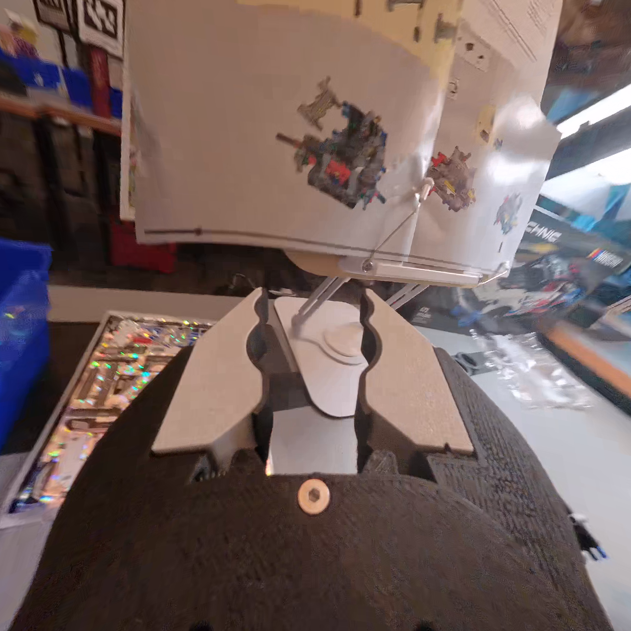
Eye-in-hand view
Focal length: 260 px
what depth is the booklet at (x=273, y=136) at ~15.8 cm
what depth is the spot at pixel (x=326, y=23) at ~15.2 cm
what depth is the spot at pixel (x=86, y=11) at ~144.4 cm
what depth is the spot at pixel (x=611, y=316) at ~101.2 cm
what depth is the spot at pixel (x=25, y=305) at ~17.0 cm
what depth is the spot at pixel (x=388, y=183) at ~20.0 cm
